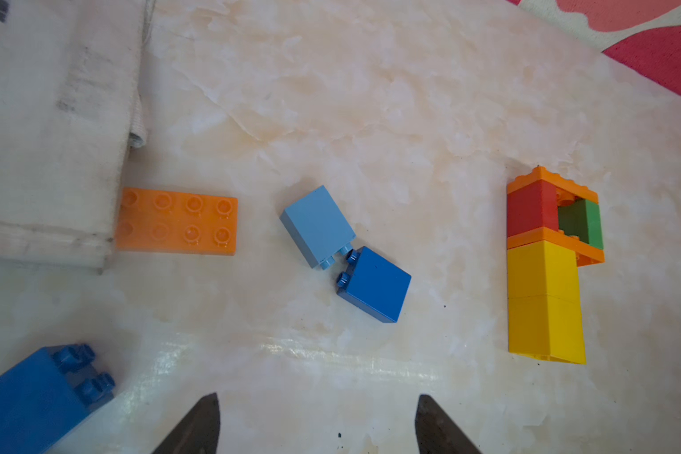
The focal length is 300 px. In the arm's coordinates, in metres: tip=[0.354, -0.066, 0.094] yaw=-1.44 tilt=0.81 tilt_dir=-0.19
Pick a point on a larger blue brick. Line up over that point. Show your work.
Larger blue brick: at (12, 421)
Where the gripper would land: (272, 374)
Gap right in the picture ≈ -0.104 m
Gap up in the picture ≈ -0.010 m
Picture right, in the arm's axes = (cos(yaw), sin(yaw)) = (cos(-1.44), sin(-1.44)) = (0.130, -0.991)
Picture up, in the arm's axes = (-sin(yaw), cos(yaw)) = (0.991, 0.130)
Move = gap right · picture right + gap up · picture up = -0.104 · (0.130, -0.991) + (-0.010) · (0.991, 0.130) = (-0.023, 0.102) m
Target = tip + move = (0.354, -0.066) + (-0.023, 0.102) = (0.331, 0.036) m
Length of the move = √((-0.023)² + 0.102²) = 0.105 m
Lined up before moving (within 0.02 m)? 0.105 ≥ 0.02, so no
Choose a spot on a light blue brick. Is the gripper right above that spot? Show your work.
Light blue brick: at (317, 224)
Where the gripper would land: (272, 374)
Gap right in the picture ≈ 0.022 m
Gap up in the picture ≈ 0.083 m
Picture right, in the arm's axes = (cos(yaw), sin(yaw)) = (cos(-1.44), sin(-1.44)) = (0.130, -0.991)
Picture up, in the arm's axes = (-sin(yaw), cos(yaw)) = (0.991, 0.130)
Move = gap right · picture right + gap up · picture up = 0.022 · (0.130, -0.991) + 0.083 · (0.991, 0.130) = (0.085, -0.011) m
Target = tip + move = (0.354, -0.066) + (0.085, -0.011) = (0.439, -0.077) m
Length of the move = √(0.085² + (-0.011)²) = 0.086 m
Lined up (within 0.02 m)? 0.086 ≥ 0.02, so no
